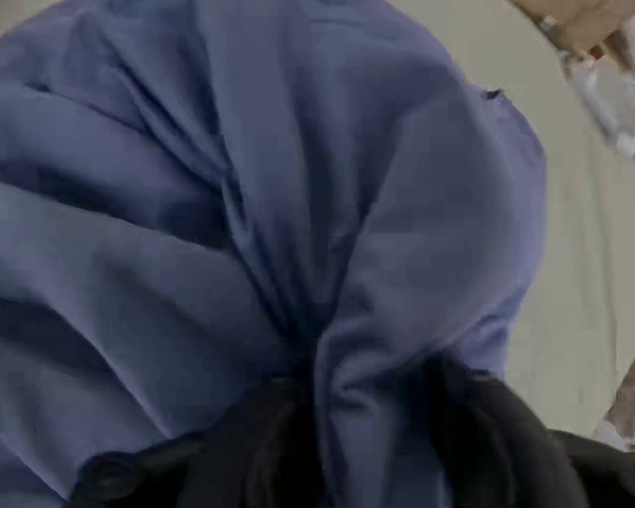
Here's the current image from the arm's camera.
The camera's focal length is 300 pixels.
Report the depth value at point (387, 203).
approximately 0.107 m
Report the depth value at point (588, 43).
approximately 0.466 m
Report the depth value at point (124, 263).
approximately 0.096 m
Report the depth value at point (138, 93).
approximately 0.113 m
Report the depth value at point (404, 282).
approximately 0.096 m
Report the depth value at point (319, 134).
approximately 0.115 m
